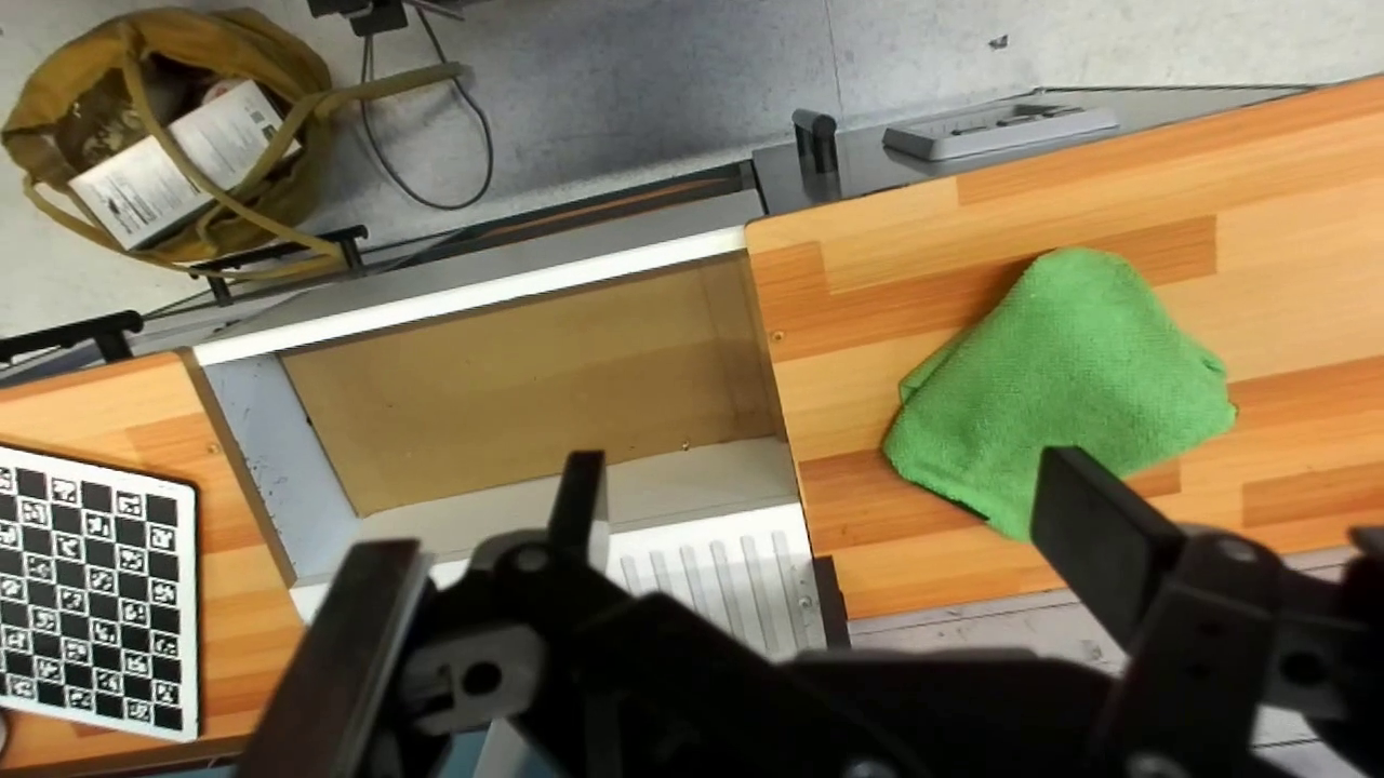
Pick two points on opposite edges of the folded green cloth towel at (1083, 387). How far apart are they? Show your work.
True size ≈ 13.6 cm
Endpoints: (955, 502), (1166, 315)
Size in pixels = sqrt((1166 - 955)^2 + (502 - 315)^2) = 282 px
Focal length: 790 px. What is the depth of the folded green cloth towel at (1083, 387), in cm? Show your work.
Depth = focal length * true size / size in pixels = 790 * 13.6 / 282 = 38.1 cm
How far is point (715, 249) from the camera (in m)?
0.42
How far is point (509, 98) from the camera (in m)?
0.94
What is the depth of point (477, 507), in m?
0.56
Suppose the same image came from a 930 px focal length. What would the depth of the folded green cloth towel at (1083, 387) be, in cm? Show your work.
Depth = focal length * true size / size in pixels = 930 * 13.6 / 282 = 44.9 cm
